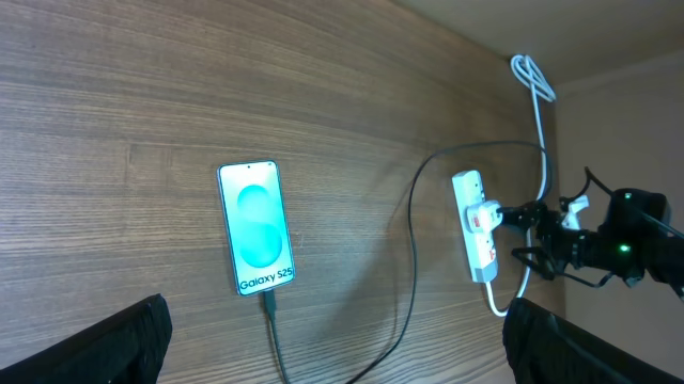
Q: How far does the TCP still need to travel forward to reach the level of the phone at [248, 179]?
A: 279 mm
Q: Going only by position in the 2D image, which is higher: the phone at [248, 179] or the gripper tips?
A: The phone at [248, 179]
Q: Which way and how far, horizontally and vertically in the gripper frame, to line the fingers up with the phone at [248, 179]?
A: Left by 104 mm, then down by 83 mm
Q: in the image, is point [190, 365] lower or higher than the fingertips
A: Lower
